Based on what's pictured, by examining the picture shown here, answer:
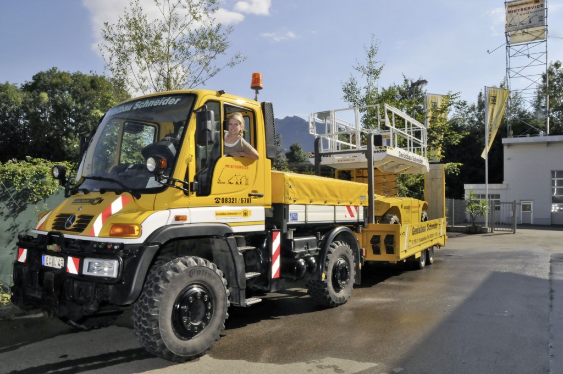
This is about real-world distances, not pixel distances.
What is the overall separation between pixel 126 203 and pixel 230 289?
1533mm

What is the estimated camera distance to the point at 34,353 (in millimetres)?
4719

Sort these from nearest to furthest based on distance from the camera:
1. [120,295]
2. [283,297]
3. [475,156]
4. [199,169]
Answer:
[120,295] < [199,169] < [283,297] < [475,156]

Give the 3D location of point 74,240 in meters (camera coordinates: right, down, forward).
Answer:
(-2.05, 0.53, 4.39)

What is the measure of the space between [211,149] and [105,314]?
7.27 feet

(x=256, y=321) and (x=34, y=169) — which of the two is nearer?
(x=256, y=321)

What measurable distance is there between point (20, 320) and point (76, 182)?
2.37m

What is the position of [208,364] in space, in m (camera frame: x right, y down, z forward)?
(-0.73, 1.77, 4.40)

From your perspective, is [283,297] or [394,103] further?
[394,103]

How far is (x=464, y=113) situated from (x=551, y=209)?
2146cm

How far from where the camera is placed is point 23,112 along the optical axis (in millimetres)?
39438

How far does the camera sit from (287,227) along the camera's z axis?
6.03 meters

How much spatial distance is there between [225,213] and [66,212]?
5.44ft

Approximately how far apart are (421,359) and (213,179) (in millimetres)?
2893

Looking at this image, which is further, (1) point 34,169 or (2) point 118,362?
(1) point 34,169

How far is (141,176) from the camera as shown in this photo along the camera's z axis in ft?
15.1

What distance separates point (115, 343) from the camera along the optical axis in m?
5.11

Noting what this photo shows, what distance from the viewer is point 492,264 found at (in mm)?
11438

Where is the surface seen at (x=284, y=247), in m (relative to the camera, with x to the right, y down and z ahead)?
(0.04, 0.83, 6.09)

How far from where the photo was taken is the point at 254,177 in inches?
214

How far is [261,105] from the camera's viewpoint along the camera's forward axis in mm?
5723

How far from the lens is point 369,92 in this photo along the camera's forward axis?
2069cm

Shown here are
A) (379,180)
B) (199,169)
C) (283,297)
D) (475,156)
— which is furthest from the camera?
(475,156)
